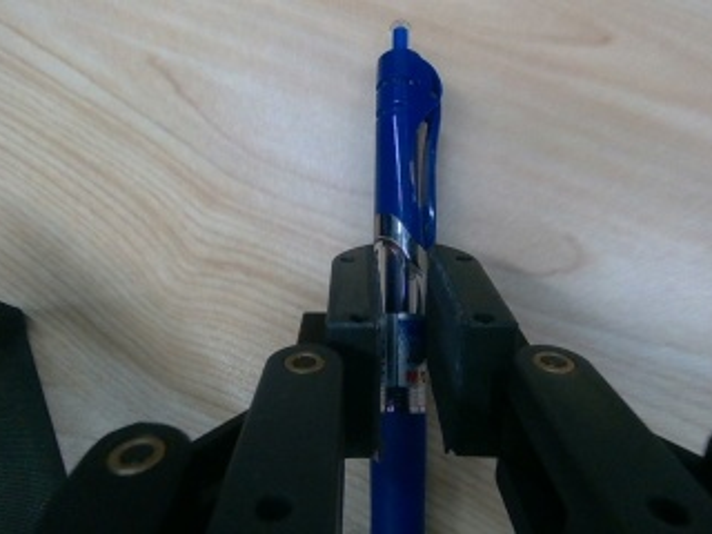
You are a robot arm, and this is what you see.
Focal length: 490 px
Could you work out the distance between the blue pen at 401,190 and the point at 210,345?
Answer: ~0.065 m
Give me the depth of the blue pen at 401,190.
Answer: I'd say 0.099 m.
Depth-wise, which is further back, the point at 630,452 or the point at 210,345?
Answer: The point at 210,345, by depth.
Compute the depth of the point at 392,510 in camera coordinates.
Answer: Estimated at 0.086 m.
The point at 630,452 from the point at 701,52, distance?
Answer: My estimate is 0.128 m.
